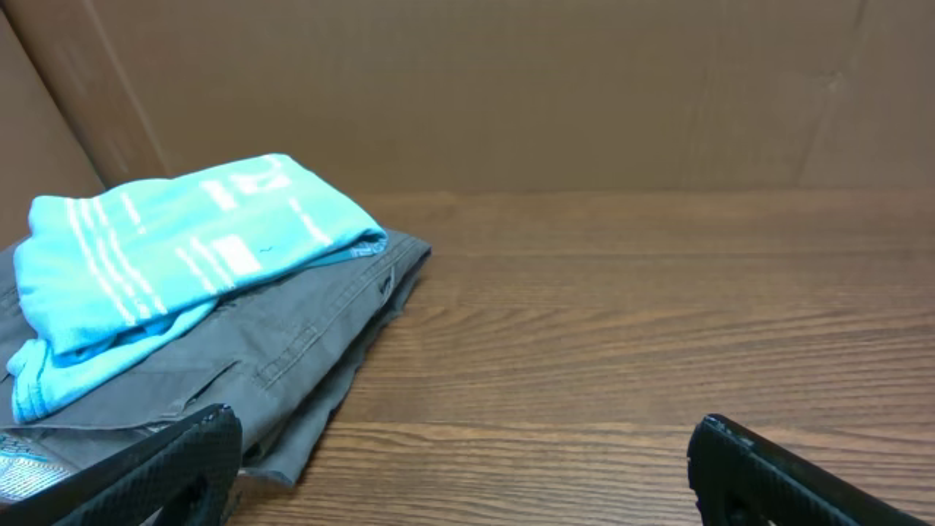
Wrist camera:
Question: How much farther forward along the tool axis is the grey garment at pixel (289, 330) than the fingertips?
Answer: 17.2 cm

Question: Would you say the grey garment at pixel (289, 330) is left or right of the gripper?
Answer: left

